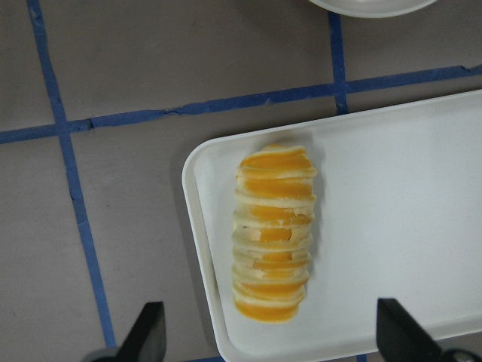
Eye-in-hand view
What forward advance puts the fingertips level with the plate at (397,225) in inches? 6.2 inches
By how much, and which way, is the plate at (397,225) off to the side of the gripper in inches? Right by 5.0 inches
